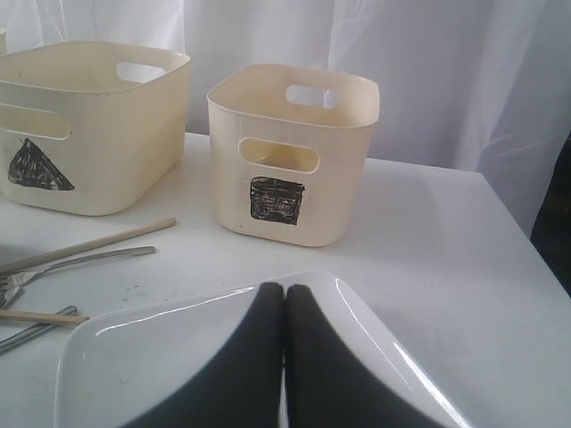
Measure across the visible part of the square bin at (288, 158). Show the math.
Physical span ~ 15.5 cm
Edge pixels: (211, 141), (362, 166)
Apparent span = sqrt((362 - 211)**2 + (166 - 141)**2) = 153 px
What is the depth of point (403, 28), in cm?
69.5
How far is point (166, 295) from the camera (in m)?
0.41
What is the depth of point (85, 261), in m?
0.44
